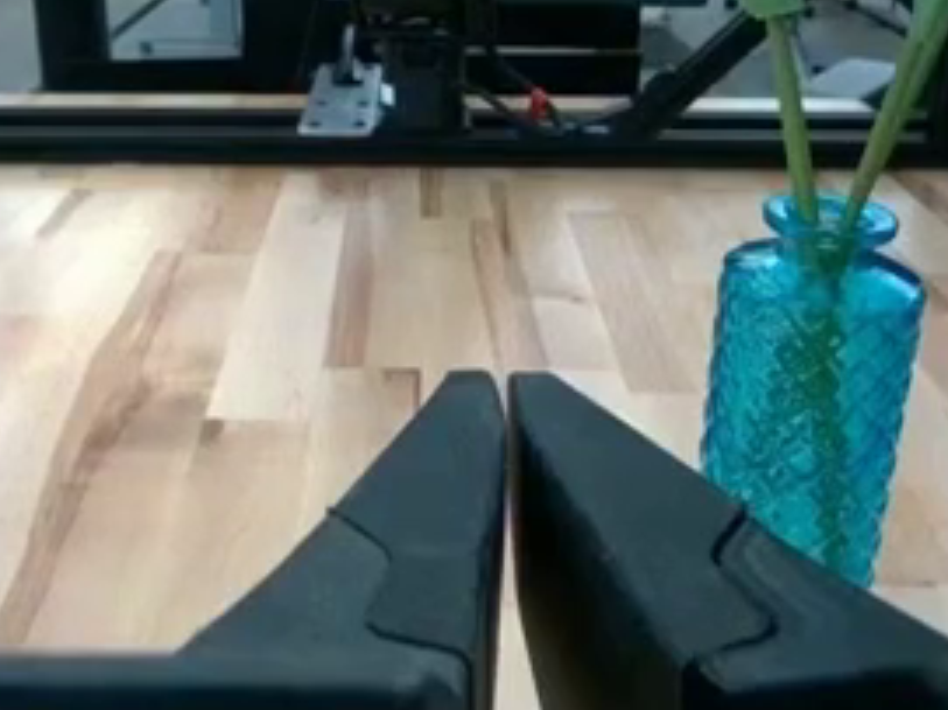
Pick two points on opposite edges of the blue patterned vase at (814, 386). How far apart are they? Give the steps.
True size: about 5.4 cm
Opposite edges: (711, 372), (905, 400)
Apparent size = sqrt((905 - 711)^2 + (400 - 372)^2) = 196 px
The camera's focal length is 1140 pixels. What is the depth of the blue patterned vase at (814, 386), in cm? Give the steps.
Distance = focal length * true size / apparent size = 1140 * 5.4 / 196 = 31.4 cm
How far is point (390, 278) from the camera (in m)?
0.589
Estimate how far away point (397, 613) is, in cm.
6.2
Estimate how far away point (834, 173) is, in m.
0.749
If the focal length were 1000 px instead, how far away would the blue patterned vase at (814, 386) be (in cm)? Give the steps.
Distance = focal length * true size / apparent size = 1000 * 5.4 / 196 = 27.6 cm
